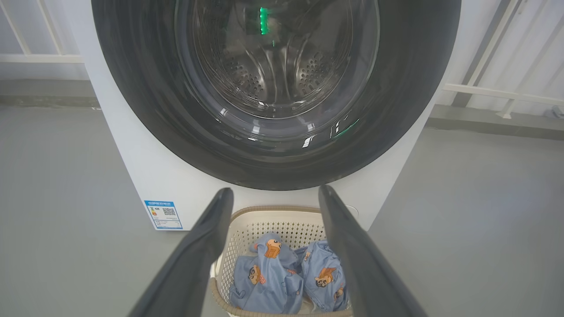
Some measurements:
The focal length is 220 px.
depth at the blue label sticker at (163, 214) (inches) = 20.0
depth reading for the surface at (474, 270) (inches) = 21.3
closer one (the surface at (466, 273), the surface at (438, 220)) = surface at (466, 273)
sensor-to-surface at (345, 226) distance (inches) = 3.2
